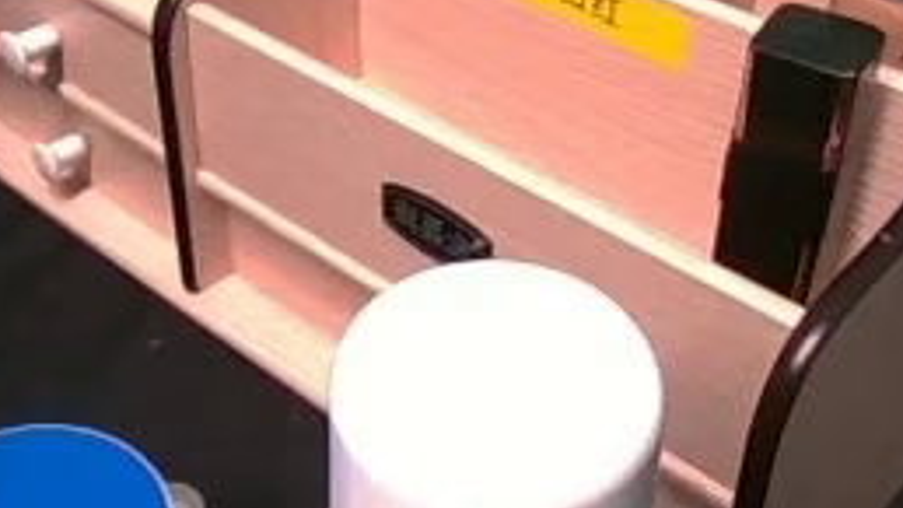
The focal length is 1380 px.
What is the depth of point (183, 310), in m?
0.359
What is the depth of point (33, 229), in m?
0.392
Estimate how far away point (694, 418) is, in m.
0.253
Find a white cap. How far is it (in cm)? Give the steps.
Location: (491, 397)
Endpoints: (330, 453), (656, 453)
Apparent size = 656 - 330 = 326 px
True size: about 3.1 cm
Depth = focal length * true size / apparent size = 1380 * 3.1 / 326 = 13.1 cm
